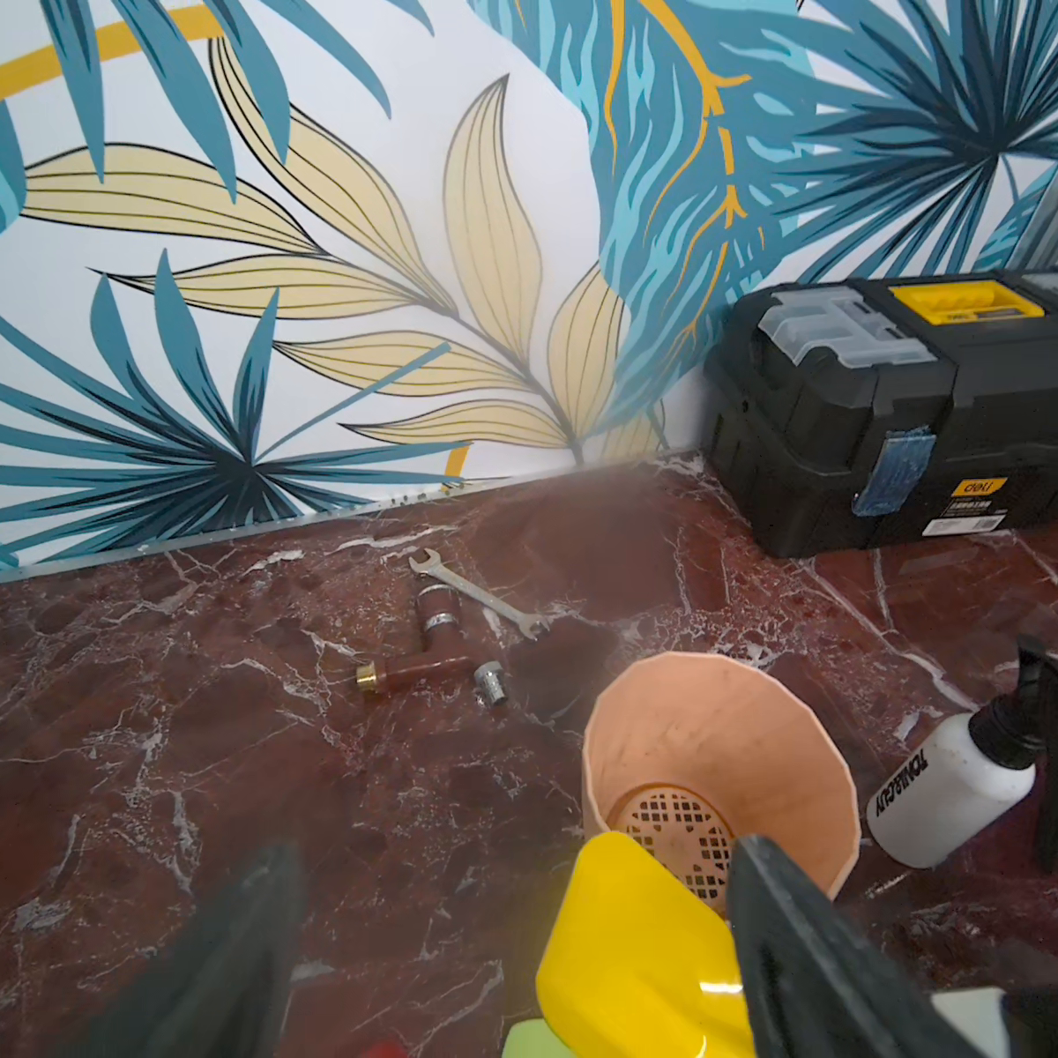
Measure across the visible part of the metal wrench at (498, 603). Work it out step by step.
Actual size ≈ 13.2 cm
Edge pixels: (423, 560), (545, 631)
Apparent size = √((545 - 423)² + (631 - 560)²) = 141 px
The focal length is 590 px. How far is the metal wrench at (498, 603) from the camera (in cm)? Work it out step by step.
Distance = focal length · actual size / apparent size = 590 · 13.2 / 141 = 55.2 cm
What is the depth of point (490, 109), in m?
0.459
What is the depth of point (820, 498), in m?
0.511
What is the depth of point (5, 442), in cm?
50.4
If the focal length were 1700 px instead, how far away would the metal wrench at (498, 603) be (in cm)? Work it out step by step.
Distance = focal length · actual size / apparent size = 1700 · 13.2 / 141 = 159.1 cm
